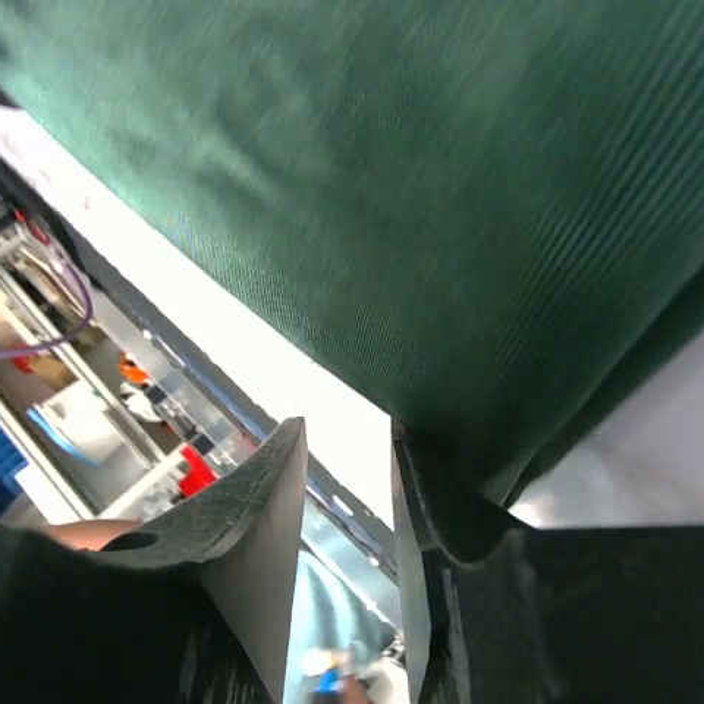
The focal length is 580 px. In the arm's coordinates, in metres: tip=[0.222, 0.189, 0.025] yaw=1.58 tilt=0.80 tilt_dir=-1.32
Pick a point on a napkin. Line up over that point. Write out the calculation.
Napkin: at (484, 191)
Where the gripper would land: (371, 408)
Offset right in the image ≈ 0.019 m
Offset up in the image ≈ 0.089 m
Image right, in the arm's axes = (cos(yaw), sin(yaw)) = (cos(1.58), sin(1.58)) = (-0.009, 1.000)
Image up, in the arm's axes = (-sin(yaw), cos(yaw)) = (-1.000, -0.009)
Move = offset right × image right + offset up × image up = 0.019 × (-0.009, 1.000) + 0.089 × (-1.000, -0.009) = (-0.089, 0.018) m
Goal = tip + move = (0.222, 0.189) + (-0.089, 0.018) = (0.133, 0.207) m
Length of the move = √((-0.089)² + 0.018²) = 0.091 m
Already lined up (within 0.02 m)? 0.091 ≥ 0.02, so no
